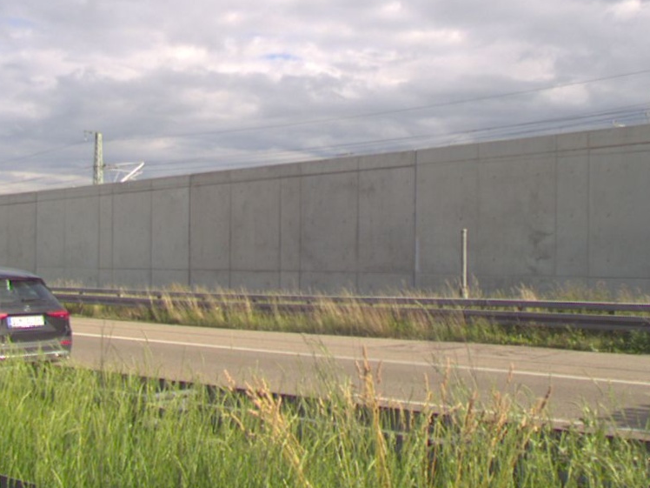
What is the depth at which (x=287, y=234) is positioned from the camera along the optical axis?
30823 mm

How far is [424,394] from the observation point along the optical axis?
1061 cm

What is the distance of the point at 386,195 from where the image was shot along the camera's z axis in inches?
1120

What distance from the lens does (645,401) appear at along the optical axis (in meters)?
10.4

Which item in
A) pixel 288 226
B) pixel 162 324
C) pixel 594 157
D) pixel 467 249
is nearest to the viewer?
pixel 162 324

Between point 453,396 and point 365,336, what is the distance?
1047 cm

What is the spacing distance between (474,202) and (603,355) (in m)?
10.3

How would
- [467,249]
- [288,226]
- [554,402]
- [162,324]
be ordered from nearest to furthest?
[162,324]
[554,402]
[467,249]
[288,226]

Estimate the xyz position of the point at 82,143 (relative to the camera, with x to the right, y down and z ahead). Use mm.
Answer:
(-19275, -7758, 67554)

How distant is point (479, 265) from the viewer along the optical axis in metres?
26.5

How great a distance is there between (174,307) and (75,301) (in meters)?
1.07

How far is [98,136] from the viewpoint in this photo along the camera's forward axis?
68661 millimetres

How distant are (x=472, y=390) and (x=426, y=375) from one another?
5.26ft

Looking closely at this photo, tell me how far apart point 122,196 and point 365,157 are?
473 inches

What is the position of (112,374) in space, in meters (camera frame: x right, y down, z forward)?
(-2.04, 1.22, 8.18)

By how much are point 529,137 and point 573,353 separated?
396 inches

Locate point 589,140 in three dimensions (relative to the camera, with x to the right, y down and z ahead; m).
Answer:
(7.23, -2.76, 24.73)

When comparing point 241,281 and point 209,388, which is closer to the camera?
point 209,388

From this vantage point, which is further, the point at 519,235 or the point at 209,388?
the point at 519,235

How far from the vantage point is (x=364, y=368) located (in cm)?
1356

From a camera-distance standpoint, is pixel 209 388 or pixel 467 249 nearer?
pixel 209 388

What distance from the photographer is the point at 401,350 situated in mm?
17237

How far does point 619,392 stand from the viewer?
1122 cm
